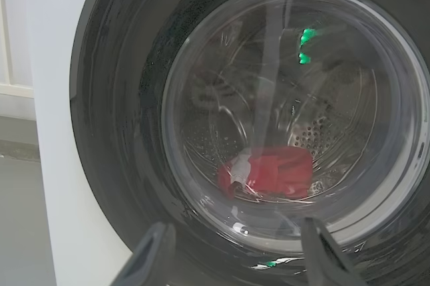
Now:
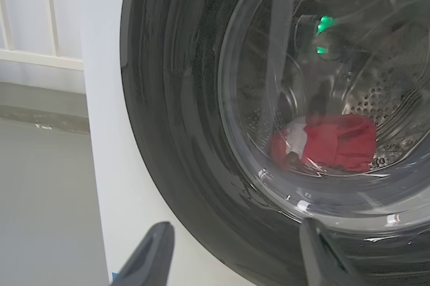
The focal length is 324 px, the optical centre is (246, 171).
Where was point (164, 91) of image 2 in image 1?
[111, 123]
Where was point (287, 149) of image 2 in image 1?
[231, 178]
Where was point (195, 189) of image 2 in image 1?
[143, 214]
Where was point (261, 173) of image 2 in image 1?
[202, 199]
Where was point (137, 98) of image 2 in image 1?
[86, 129]
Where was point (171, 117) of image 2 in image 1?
[119, 146]
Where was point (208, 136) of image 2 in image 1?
[155, 163]
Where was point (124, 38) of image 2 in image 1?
[74, 75]
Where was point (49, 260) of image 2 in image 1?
out of view
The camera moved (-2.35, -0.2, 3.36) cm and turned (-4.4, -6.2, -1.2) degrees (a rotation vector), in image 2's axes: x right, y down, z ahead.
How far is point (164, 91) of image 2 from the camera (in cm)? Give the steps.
In image 1: (111, 123)
Lens distortion: small
Corrected for the turn = (111, 123) rotated by (4.4, 6.2, 1.2) degrees = (150, 97)
Disparity in x = 150 - 164 = -14 px
Pixels from centre = 150 - 246 = -96 px
Depth = (focal length * move right - pixels from centre * move ahead) / disparity = (324 * (-2.35) - (-96) * 3.36) / (-14) = (-761.4 - (-322.56)) / (-14) = -438.84 / (-14) = 31.3 cm
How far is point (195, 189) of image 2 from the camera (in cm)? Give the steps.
In image 1: (143, 214)
Lens distortion: small
Corrected for the turn = (143, 214) rotated by (4.4, 6.2, 1.2) degrees = (180, 186)
Disparity in x = 180 - 195 = -15 px
Pixels from centre = 180 - 246 = -66 px
Depth = (focal length * move right - pixels from centre * move ahead) / disparity = (324 * (-2.35) - (-66) * 3.36) / (-15) = (-761.4 - (-221.76)) / (-15) = -539.64 / (-15) = 36.0 cm
